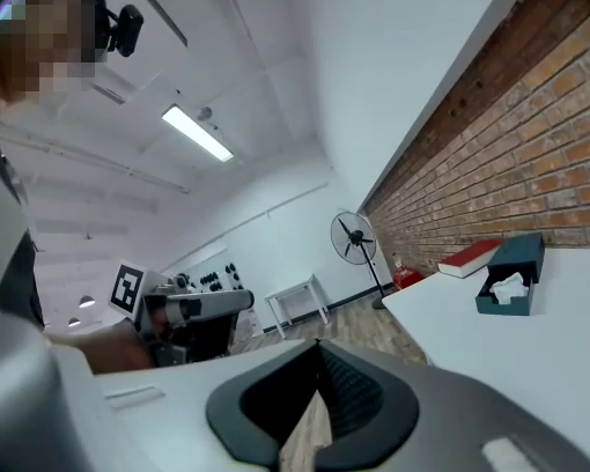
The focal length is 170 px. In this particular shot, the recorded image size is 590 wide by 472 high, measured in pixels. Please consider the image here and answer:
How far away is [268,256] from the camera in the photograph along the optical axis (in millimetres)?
3259

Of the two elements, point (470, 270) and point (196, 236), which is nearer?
point (470, 270)

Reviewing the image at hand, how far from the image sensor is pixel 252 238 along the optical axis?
334.5cm

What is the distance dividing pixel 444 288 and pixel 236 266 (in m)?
3.42

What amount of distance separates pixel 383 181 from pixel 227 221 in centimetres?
294.8

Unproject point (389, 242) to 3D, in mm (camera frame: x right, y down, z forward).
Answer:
(1272, 68, 2144)

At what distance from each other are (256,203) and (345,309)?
253.5 centimetres

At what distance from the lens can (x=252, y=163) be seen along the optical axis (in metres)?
3.42

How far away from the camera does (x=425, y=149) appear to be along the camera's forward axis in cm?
79.8

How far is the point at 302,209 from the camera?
3155 mm

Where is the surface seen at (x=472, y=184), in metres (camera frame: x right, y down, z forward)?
(0.792, -0.264, 0.547)

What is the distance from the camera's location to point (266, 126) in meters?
2.64

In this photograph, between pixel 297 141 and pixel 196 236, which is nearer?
pixel 297 141

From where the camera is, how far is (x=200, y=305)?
0.19 metres

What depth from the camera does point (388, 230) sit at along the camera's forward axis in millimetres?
2020

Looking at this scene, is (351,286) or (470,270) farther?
(351,286)

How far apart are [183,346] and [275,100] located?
2.82 metres
